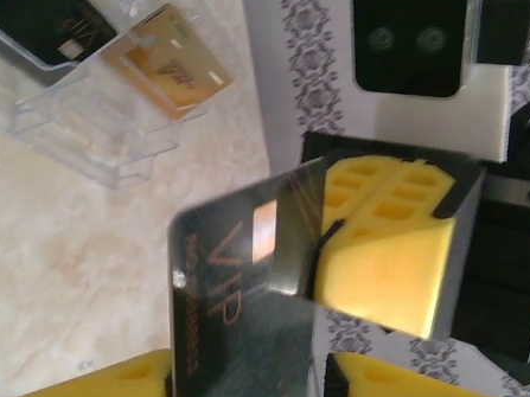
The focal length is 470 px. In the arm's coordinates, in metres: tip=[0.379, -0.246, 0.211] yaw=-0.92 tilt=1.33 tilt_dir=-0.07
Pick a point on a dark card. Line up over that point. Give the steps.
Dark card: pixel (238, 330)
Going straight down, the gripper lands at: (247, 373)
Gap right in the picture ≈ -0.008 m
Gap up in the picture ≈ 0.007 m
Picture right, in the arm's axes = (cos(yaw), sin(yaw)) = (cos(-0.92), sin(-0.92)) = (0.606, -0.796)
Picture up, in the arm's axes = (-sin(yaw), cos(yaw)) = (0.796, 0.606)
Move = gap right × picture right + gap up × picture up = -0.008 × (0.606, -0.796) + 0.007 × (0.796, 0.606) = (0.001, 0.011) m
Goal = tip + move = (0.379, -0.246) + (0.001, 0.011) = (0.380, -0.235) m
Distance to move = √(0.001² + 0.011²) = 0.011 m
Lined up before the move (within 0.02 m)? 0.011 < 0.02, so yes
